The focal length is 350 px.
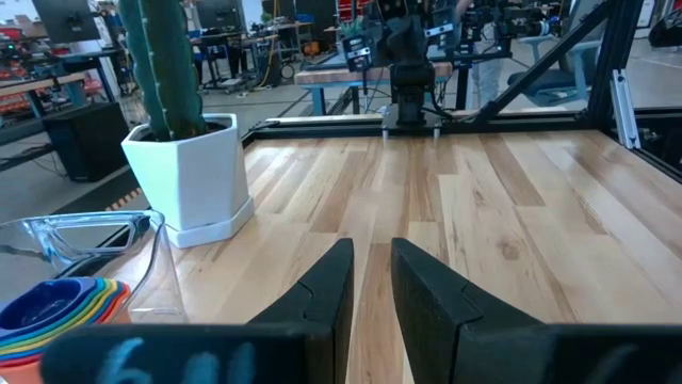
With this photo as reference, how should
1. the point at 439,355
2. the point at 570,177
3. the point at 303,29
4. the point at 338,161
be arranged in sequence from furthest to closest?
the point at 303,29 > the point at 338,161 > the point at 570,177 > the point at 439,355

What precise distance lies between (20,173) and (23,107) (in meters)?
0.702

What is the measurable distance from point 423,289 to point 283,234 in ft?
1.274

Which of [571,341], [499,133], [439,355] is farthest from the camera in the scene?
[499,133]

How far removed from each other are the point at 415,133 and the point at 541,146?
0.243 meters

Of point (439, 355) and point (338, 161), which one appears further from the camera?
point (338, 161)

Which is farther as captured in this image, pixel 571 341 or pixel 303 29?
pixel 303 29

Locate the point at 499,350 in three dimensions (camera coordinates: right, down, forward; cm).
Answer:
(2.1, 2.1, 4.6)

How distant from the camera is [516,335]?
0.043 m

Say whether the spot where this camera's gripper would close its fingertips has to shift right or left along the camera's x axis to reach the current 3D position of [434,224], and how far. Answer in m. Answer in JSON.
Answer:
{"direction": "right", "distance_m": 0.105}

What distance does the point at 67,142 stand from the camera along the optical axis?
2758 mm

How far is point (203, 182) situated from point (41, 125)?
3.274m

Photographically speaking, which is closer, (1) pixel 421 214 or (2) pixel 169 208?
(2) pixel 169 208

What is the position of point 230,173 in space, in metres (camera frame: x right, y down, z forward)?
(-0.139, -0.027, 0.427)

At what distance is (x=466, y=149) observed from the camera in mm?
649

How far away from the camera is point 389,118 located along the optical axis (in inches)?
30.62

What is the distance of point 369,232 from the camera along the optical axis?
436 millimetres

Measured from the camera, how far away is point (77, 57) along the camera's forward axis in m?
3.073

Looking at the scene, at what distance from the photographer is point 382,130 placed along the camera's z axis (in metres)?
0.763

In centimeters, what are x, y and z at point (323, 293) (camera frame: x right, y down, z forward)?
(-0.4, 2.0, 6.9)

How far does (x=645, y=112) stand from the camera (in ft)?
2.271

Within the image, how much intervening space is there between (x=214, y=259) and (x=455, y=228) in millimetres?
294

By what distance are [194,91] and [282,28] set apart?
16.272 feet

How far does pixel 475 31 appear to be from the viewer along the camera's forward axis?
179.3 cm

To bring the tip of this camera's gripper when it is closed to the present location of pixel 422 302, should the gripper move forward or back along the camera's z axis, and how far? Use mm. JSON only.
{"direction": "back", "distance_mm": 35}

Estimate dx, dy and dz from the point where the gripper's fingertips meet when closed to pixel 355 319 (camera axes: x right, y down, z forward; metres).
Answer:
(0.001, 0.093, 0.203)

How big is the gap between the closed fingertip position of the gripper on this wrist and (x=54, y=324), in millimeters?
261
